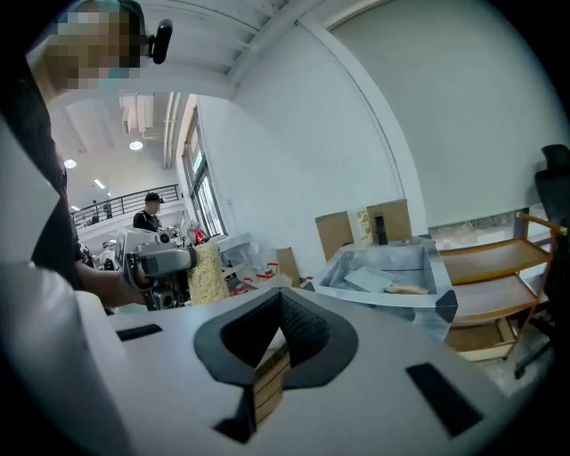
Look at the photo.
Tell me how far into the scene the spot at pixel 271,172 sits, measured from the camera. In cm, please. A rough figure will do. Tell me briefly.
Approximately 119 centimetres.
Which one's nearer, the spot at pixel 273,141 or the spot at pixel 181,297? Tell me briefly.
The closer one is the spot at pixel 181,297.
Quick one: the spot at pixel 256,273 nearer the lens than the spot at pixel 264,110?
No.
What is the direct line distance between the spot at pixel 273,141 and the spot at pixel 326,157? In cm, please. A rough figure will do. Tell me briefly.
About 54 centimetres.
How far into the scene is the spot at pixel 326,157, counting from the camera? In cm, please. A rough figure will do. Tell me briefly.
Close to 82 centimetres.
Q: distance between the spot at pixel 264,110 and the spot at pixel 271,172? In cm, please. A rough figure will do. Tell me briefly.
Straight line: 62 centimetres.
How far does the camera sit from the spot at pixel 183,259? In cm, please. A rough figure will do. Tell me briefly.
The depth is 13 centimetres.
